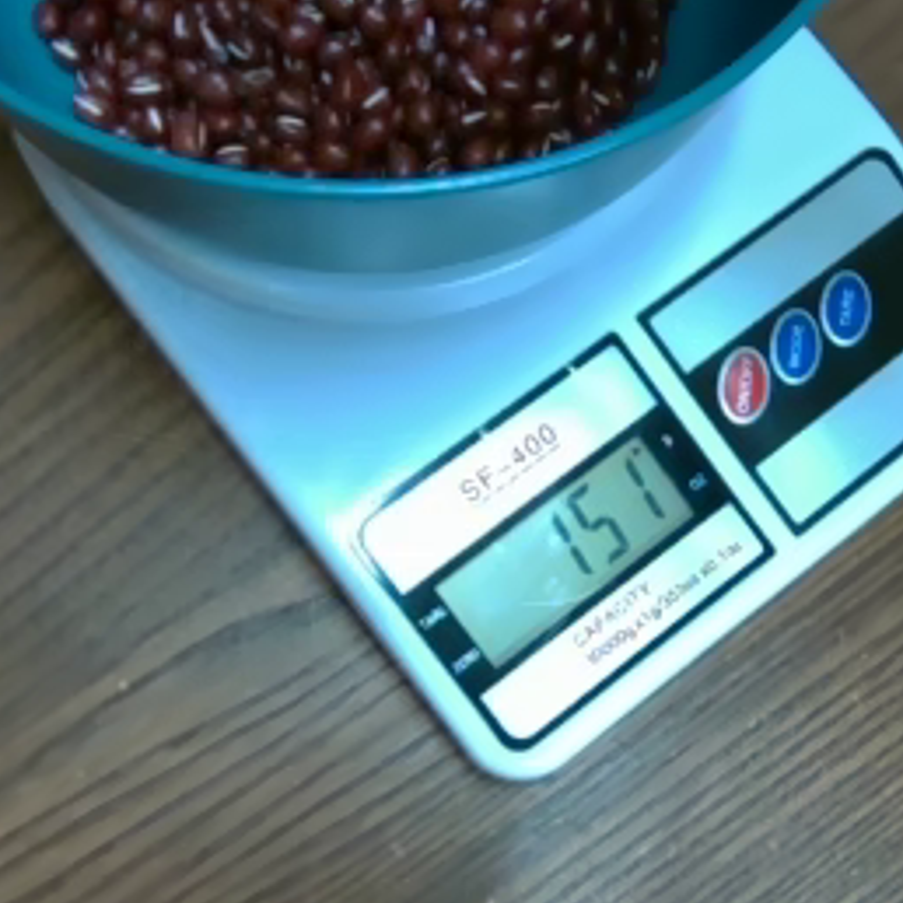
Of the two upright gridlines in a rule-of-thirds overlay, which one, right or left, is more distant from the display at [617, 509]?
left
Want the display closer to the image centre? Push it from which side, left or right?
right
